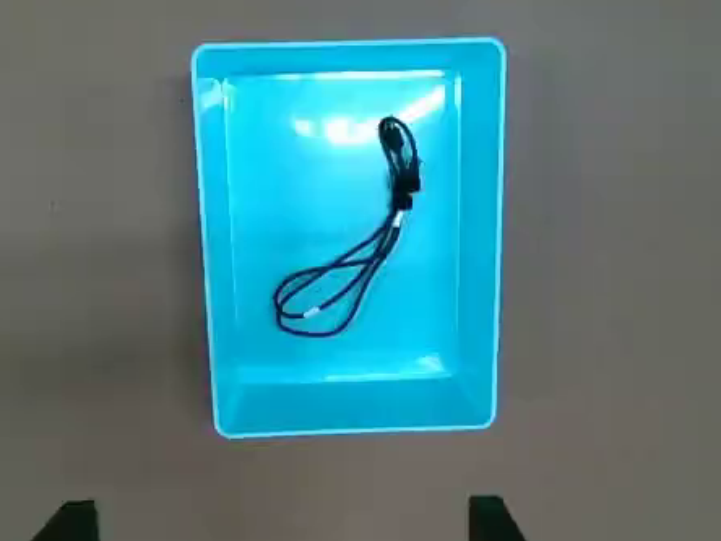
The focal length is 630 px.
1. left or right for the blue box near 356,415
[A] right [B] left
A
2. if the hand moves 0.8 m straight ahead, does it still fall short of the blue box near 356,415
[A] No [B] Yes
A
